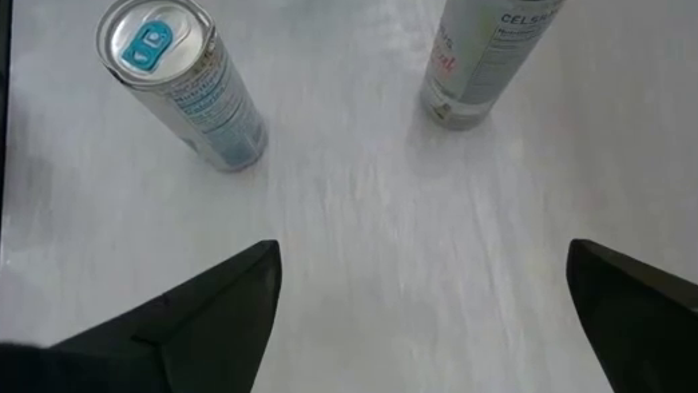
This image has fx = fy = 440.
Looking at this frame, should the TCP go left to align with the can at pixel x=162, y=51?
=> yes
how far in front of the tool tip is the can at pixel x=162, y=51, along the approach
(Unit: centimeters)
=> That'd be 11.7 cm.
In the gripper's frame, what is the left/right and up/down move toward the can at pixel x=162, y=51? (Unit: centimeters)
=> You'd move 11.5 cm left and 4.8 cm up.
